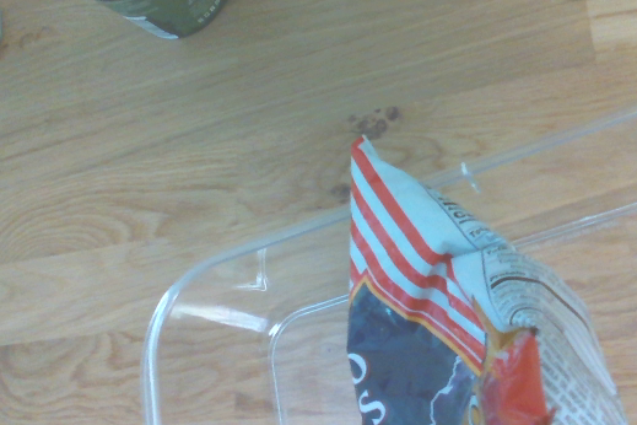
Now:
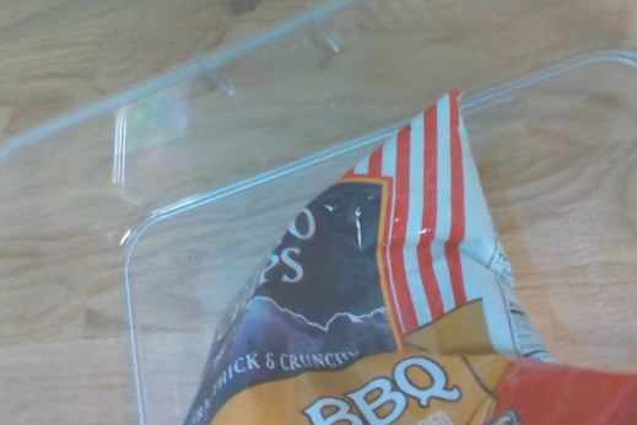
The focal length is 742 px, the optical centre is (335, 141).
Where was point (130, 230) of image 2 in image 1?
[275, 324]
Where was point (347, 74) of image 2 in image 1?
[467, 196]
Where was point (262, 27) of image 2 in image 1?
[388, 153]
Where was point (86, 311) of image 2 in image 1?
[236, 394]
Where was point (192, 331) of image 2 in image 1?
[335, 416]
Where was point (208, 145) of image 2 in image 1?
[343, 252]
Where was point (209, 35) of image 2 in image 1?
[341, 157]
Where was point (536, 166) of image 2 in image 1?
out of view
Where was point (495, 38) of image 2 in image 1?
[597, 172]
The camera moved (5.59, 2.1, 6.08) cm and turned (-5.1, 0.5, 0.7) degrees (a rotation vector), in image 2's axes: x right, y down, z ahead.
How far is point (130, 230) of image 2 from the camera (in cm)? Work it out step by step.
Match in image 1: (275, 324)
Lens distortion: small
Without the rotation = (275, 324) rotated by (5.1, -0.5, -0.7) degrees = (271, 256)
Parallax in x = 271 - 130 = 141 px
Pixels from centre = 271 - 335 = -64 px
Depth = (focal length * move right - pixels from centre * move ahead) / parallax = (742 * 5.59 - (-64) * 6.08) / 141 = (4147.78 - (-389.12)) / 141 = 4536.9 / 141 = 32.2 cm
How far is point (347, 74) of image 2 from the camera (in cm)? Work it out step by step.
Match in image 1: (467, 196)
Lens distortion: small
Without the rotation = (467, 196) rotated by (5.1, -0.5, -0.7) degrees = (460, 128)
Parallax in x = 460 - 347 = 113 px
Pixels from centre = 460 - 335 = 125 px
Depth = (focal length * move right - pixels from centre * move ahead) / parallax = (742 * 5.59 - 125 * 6.08) / 113 = (4147.78 - 760) / 113 = 3387.78 / 113 = 30.0 cm
